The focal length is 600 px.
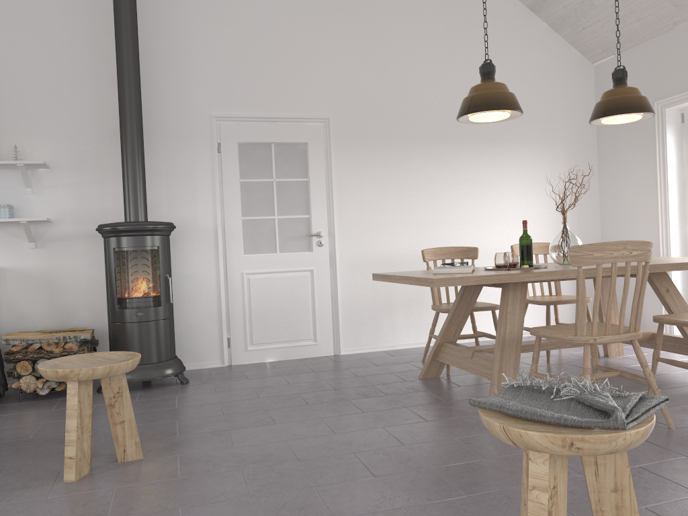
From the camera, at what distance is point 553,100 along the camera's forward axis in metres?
5.80

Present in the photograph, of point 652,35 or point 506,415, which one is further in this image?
point 652,35

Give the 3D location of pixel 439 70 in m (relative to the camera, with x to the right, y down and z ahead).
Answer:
(0.88, -1.72, 5.47)

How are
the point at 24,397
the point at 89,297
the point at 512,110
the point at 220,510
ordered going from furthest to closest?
the point at 89,297
the point at 24,397
the point at 512,110
the point at 220,510

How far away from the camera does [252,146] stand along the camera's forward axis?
5.02 m

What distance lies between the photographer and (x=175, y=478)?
8.18 feet

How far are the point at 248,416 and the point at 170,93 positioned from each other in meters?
2.78

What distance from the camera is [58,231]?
458 cm

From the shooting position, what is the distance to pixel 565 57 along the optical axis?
583 cm

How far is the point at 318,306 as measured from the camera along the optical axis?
5158 mm

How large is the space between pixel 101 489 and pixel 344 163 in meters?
3.45

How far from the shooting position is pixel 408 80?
538cm

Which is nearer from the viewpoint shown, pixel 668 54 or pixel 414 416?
pixel 414 416

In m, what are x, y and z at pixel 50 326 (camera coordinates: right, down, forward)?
(-2.25, 0.52, 4.57)

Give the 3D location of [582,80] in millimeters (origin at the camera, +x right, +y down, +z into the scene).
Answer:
(2355, -1757, 5890)

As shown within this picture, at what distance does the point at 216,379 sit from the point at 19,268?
5.65ft

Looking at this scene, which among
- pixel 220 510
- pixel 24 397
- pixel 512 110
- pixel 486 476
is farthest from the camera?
pixel 24 397

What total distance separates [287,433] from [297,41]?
11.2 feet

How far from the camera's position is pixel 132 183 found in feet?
14.1

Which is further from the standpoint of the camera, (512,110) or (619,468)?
(512,110)

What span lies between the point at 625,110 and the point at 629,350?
200 centimetres

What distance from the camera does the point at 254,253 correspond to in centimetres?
502

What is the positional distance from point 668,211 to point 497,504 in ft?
13.2
